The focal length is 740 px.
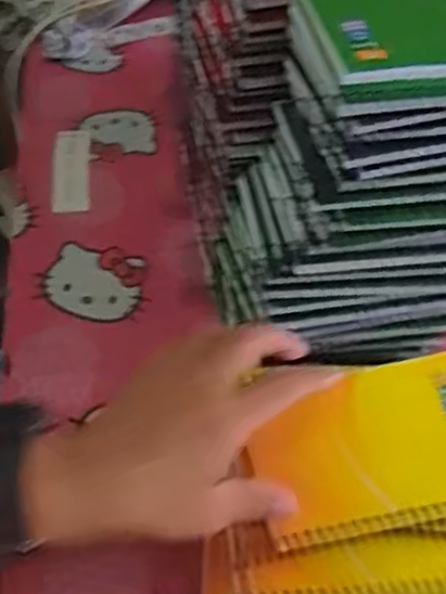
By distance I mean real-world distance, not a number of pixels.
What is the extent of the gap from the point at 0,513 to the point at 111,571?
0.161 meters

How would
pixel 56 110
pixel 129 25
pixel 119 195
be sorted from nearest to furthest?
pixel 119 195 → pixel 56 110 → pixel 129 25

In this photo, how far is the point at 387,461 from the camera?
450 mm

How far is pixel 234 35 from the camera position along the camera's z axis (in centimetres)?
41.5

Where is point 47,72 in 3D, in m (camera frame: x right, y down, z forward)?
(-0.188, -0.241, 0.760)

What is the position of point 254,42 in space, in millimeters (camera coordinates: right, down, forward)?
(19, -146, 418)

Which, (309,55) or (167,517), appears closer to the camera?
(167,517)

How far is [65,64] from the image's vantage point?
0.767 metres

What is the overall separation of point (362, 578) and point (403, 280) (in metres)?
0.163

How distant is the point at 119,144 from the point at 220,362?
374mm

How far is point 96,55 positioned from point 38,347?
0.367m

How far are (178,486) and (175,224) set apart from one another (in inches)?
12.31

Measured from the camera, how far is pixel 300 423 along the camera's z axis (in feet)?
1.443

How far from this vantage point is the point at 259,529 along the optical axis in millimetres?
445

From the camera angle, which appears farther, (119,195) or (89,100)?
(89,100)

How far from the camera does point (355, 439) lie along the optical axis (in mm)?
447

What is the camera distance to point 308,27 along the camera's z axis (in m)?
0.390

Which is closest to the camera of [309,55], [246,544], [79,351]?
[309,55]

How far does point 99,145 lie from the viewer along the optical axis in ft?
2.308

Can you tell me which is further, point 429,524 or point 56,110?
point 56,110

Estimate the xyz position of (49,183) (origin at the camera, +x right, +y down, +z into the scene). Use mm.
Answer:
(-158, -103, 663)

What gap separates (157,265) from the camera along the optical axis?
0.614 meters

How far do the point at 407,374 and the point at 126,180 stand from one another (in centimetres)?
32.0
